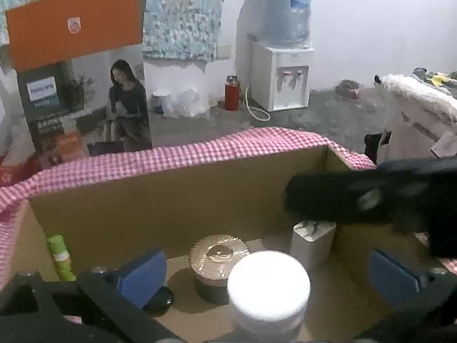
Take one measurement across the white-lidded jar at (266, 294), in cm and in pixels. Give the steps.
Real span ~ 5.1 cm
Edges: (228, 294), (310, 294)
Apparent span = 310 - 228 = 82 px
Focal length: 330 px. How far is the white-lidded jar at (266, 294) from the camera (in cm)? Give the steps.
Distance from the camera = focal length * real span / apparent span = 330 * 5.1 / 82 = 20.5 cm
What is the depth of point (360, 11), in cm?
188.6
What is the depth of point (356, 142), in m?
1.592
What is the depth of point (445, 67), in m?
2.419
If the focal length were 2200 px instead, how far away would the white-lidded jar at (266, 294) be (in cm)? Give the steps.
Distance from the camera = focal length * real span / apparent span = 2200 * 5.1 / 82 = 136.8 cm
